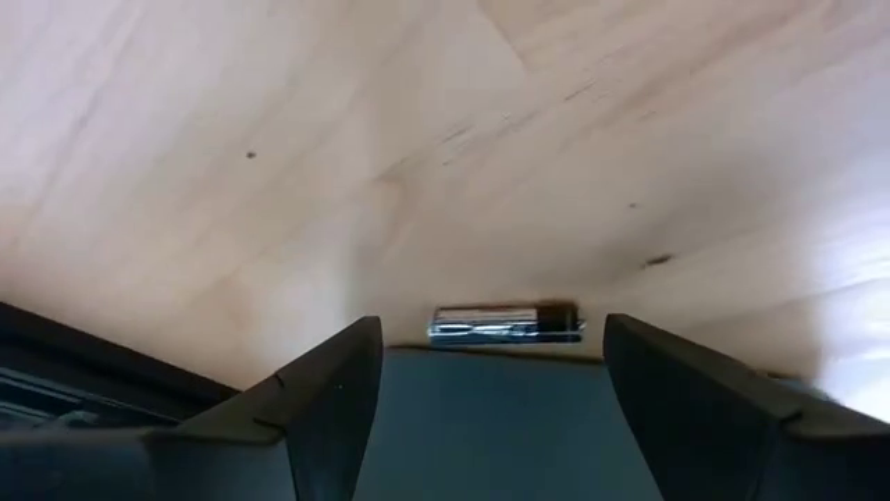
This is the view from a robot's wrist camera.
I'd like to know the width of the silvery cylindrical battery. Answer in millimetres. 11 millimeters
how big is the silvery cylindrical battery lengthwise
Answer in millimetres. 45 millimeters
